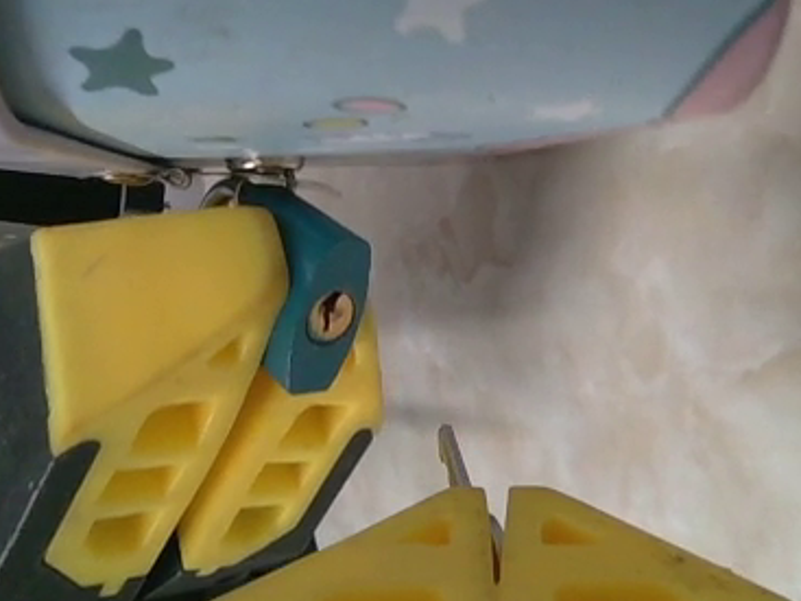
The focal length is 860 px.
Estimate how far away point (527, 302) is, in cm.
20.3
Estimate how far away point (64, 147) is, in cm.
8.1
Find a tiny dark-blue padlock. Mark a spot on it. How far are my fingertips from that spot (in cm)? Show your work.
Where the fingertips would meet: at (501, 535), depth ≈ 9.3 cm
Tiny dark-blue padlock: at (315, 272), depth ≈ 12.1 cm
Forward = object depth − fingertip depth = 12.1 − 9.3 = 2.8 cm
Right of the fingertips ≈ -2.6 cm
Down from the fingertips ≈ -2.7 cm
Straight-line distance = √(forward² + right² + down²) = √(2.8² + (-2.6)² + (-2.7)²) = 4.7 cm
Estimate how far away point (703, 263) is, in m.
0.14
